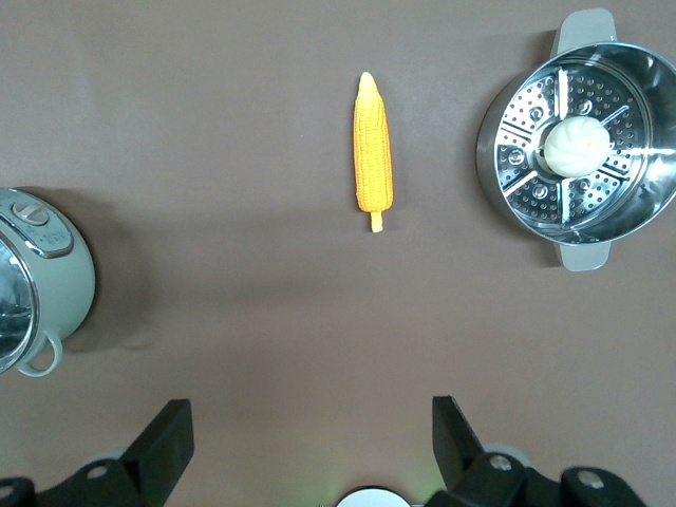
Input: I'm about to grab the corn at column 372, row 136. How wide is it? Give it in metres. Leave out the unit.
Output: 0.049
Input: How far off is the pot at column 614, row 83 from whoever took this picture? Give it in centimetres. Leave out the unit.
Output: 54.3
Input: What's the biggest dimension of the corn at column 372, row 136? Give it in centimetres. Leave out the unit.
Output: 21.0
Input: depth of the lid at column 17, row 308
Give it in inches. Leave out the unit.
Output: 19.9
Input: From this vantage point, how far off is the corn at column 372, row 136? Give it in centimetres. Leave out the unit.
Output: 53.4
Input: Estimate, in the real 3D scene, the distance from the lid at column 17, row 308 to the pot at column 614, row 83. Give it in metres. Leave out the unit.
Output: 0.828
